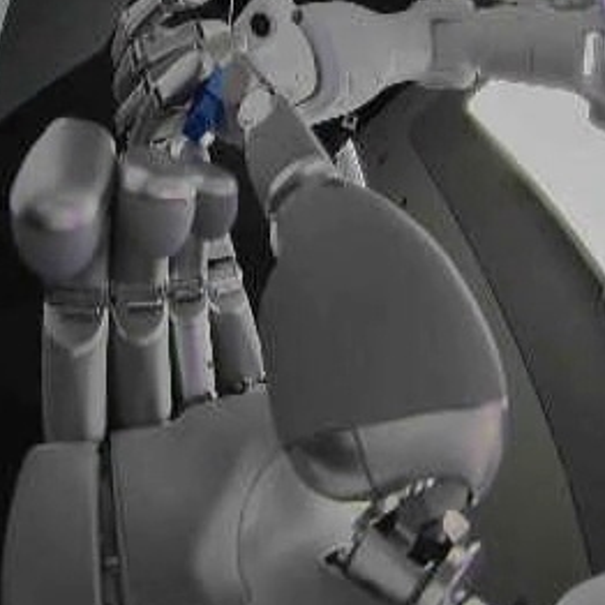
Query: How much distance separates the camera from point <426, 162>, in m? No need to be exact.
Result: 2.11 meters
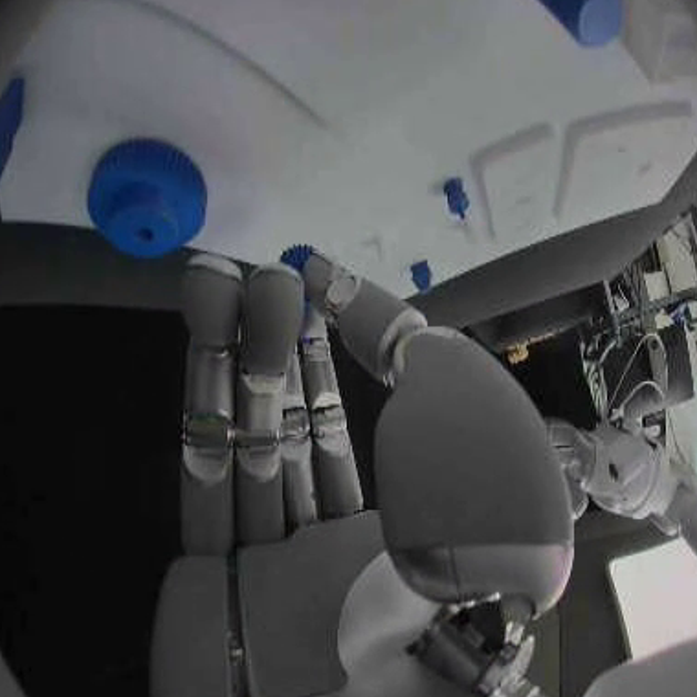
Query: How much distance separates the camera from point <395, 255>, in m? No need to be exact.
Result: 0.22 meters
